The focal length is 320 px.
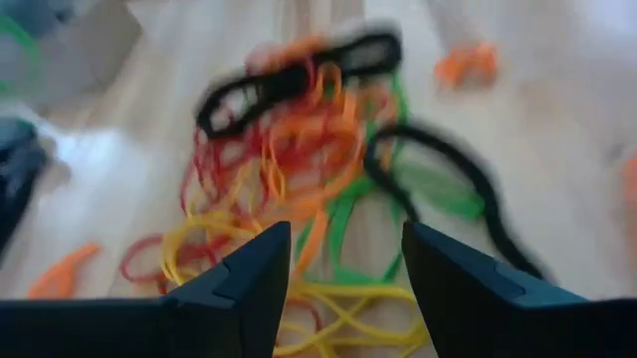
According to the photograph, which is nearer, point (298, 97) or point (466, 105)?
point (466, 105)

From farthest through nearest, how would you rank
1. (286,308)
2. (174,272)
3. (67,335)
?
(174,272), (286,308), (67,335)

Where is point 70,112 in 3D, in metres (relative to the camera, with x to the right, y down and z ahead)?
(-0.242, -0.067, 0.309)

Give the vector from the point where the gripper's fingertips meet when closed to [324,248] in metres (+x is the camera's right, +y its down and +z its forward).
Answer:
(-0.008, 0.013, 0.048)

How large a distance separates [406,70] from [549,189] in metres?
0.114

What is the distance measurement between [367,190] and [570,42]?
0.155 m

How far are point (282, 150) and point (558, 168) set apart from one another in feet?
0.463

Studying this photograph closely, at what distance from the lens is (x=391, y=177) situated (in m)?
0.161

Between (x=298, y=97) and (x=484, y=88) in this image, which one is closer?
(x=484, y=88)

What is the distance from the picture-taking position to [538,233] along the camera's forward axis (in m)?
0.138

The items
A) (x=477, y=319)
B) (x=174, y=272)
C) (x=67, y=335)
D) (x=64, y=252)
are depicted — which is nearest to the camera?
(x=67, y=335)

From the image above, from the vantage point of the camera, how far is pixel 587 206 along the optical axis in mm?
138

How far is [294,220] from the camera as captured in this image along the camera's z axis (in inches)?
6.65

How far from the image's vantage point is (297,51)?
10.20 inches

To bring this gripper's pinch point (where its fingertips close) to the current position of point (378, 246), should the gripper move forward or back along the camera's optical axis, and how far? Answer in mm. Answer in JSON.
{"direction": "forward", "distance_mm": 44}

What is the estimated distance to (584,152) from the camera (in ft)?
0.497

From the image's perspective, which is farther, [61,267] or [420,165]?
[61,267]

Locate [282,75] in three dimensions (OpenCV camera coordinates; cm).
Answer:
(-2.7, -7.4, 22.3)

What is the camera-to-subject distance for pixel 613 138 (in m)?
0.151

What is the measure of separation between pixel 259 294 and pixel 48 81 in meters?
0.368

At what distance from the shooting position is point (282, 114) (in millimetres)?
211

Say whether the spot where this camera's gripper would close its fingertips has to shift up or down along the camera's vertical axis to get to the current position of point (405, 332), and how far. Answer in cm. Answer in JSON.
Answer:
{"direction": "down", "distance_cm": 4.2}

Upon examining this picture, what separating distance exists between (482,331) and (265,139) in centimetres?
16.1

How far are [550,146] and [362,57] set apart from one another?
5.08 inches

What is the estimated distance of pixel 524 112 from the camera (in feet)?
0.566

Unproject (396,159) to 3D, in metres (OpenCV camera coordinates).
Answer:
(0.040, -0.012, 0.172)

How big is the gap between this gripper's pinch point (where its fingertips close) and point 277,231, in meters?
0.028
